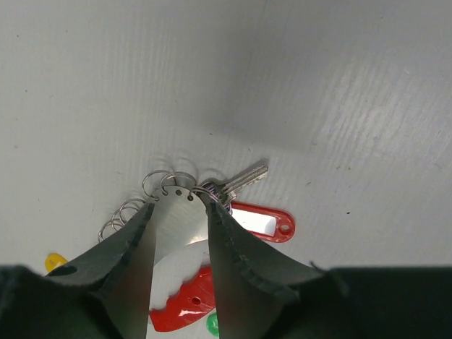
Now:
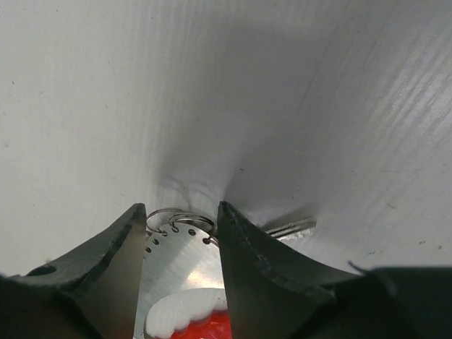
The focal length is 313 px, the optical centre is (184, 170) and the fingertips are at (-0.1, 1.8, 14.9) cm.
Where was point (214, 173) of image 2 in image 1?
[191, 141]
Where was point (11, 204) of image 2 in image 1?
[17, 202]
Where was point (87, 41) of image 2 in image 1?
[91, 52]
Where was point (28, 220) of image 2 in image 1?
[33, 215]
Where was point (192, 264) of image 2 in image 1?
[180, 222]
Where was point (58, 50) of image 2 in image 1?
[67, 61]
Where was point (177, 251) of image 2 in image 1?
[168, 212]
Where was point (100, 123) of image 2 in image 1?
[100, 114]
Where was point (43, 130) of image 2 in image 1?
[50, 128]
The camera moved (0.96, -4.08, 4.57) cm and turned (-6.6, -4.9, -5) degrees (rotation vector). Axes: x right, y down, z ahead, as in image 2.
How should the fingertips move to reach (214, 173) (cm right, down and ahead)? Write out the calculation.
Same point in image 1: (191, 141)
Lens distortion: small
Without the rotation = (191, 141) rotated by (6.6, 4.9, 5) degrees = (222, 106)
Parallax in y = 106 − 173 = -67 px
Pixels from centre = 106 − 170 = -64 px
Depth = (focal length × move down − pixels from centre × move ahead) / parallax = (313 × (-4.08) − (-64) × 4.57) / (-67) = (-1277.04 − (-292.48)) / (-67) = -984.56 / (-67) = 14.7 cm
Right of the camera = (x − centre x) × depth / focal length = (214 − 184) × 14.7 / 313 = 1.4 cm
Down from the camera = (y − centre y) × depth / focal length = (173 − 170) × 14.7 / 313 = 0.1 cm
Offset = (right, down, depth) − fingertips = (1.4, 0.1, 14.7) − (-0.1, 1.8, 14.9) = (1.5, -1.7, -0.2) cm
Between the fingers? maybe
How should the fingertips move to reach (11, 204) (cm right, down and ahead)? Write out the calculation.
Same point in image 1: (17, 202)
Lens distortion: small
Without the rotation = (17, 202) rotated by (6.6, 4.9, 5) degrees = (50, 152)
Parallax in y = 152 − 204 = -52 px
Pixels from centre = 152 − 170 = -18 px
Depth = (focal length × move down − pixels from centre × move ahead) / parallax = (313 × (-4.08) − (-18) × 4.57) / (-52) = (-1277.04 − (-82.26)) / (-52) = -1194.78 / (-52) = 23.0 cm
Right of the camera = (x − centre x) × depth / focal length = (11 − 184) × 23.0 / 313 = -12.7 cm
Down from the camera = (y − centre y) × depth / focal length = (204 − 170) × 23.0 / 313 = 2.5 cm
Offset = (right, down, depth) − fingertips = (-12.7, 2.5, 23.0) − (-0.1, 1.8, 14.9) = (-12.6, 0.7, 8.1) cm
Between the fingers? no
